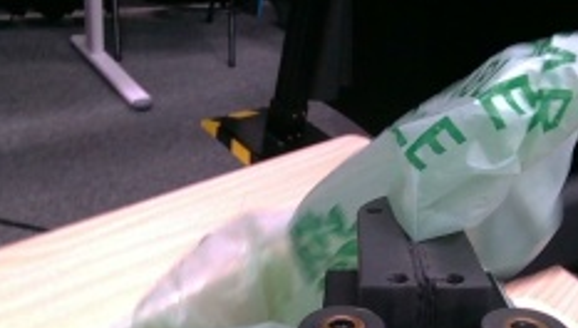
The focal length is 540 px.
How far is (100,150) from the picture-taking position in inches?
62.59

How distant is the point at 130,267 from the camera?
39.9 cm

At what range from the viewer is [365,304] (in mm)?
80

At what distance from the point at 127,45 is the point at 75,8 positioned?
256 mm

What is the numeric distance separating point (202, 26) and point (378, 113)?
4.493ft

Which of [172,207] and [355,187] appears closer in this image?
[355,187]

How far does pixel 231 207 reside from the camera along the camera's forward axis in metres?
0.474

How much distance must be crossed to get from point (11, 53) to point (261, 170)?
1.725 meters

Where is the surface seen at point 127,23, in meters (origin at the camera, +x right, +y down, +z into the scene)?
(-0.648, -0.567, 2.366)

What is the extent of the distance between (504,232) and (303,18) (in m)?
1.325

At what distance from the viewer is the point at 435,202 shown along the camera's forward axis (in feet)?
0.333

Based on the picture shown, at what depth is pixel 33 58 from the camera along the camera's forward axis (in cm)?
196.0

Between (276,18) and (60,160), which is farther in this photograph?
(276,18)

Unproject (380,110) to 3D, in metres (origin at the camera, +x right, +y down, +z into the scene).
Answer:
(0.238, -0.136, 1.382)

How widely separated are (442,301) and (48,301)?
1.122ft

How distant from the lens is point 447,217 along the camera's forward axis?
3.98 inches

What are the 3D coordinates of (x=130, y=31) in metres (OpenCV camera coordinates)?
(-0.624, -0.524, 2.311)

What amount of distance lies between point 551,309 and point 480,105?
1.318ft

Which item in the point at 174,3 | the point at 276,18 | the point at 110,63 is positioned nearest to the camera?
the point at 110,63

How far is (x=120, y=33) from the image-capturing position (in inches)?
81.77

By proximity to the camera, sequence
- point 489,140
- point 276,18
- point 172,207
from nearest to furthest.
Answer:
point 489,140
point 172,207
point 276,18

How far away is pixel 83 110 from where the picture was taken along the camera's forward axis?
174.5 centimetres

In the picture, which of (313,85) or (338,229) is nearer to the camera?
(338,229)
